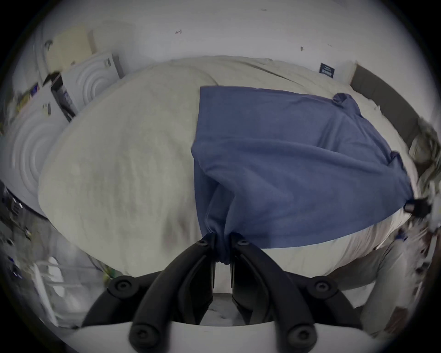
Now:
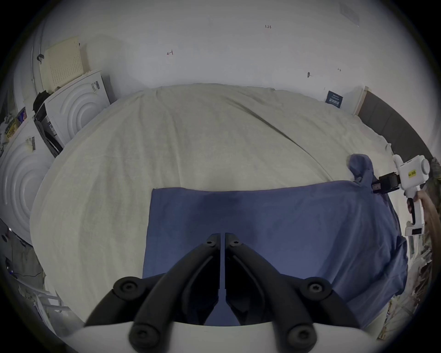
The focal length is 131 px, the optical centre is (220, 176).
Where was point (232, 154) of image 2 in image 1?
[249, 79]
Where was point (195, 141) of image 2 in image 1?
[222, 74]
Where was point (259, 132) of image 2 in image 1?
[264, 74]
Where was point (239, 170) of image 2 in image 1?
[255, 84]
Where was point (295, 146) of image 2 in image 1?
[290, 82]
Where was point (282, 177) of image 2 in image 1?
[283, 89]
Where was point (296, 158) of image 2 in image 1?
[292, 85]
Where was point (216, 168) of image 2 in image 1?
[241, 82]
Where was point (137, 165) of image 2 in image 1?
[180, 85]
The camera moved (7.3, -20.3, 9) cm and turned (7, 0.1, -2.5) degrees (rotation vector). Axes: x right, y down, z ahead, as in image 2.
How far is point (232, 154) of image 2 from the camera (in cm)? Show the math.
Same point in image 1: (249, 79)
Lens distortion: too large to triangulate
Depth by eye ≈ 26.0 cm
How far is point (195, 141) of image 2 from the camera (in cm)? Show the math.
Same point in image 1: (222, 74)
Lens distortion: too large to triangulate
Depth by eye ≈ 28.5 cm
